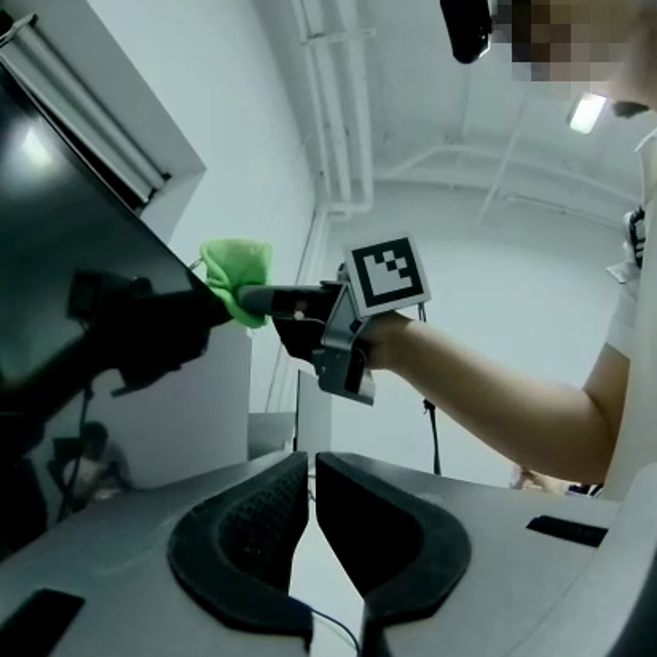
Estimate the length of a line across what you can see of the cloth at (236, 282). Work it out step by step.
True size ≈ 9.4 cm
Endpoints: (236, 238), (236, 321)
Size in pixels = 321 - 238 = 83 px
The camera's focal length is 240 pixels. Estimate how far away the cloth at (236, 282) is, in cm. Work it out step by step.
Distance = focal length × true size / size in pixels = 240 × 9.4 / 83 = 27.2 cm
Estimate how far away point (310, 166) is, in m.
1.70
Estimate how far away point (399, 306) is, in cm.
19.5
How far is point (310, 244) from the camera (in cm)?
185.0
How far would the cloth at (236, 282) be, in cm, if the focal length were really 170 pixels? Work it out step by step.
Distance = focal length × true size / size in pixels = 170 × 9.4 / 83 = 19.3 cm
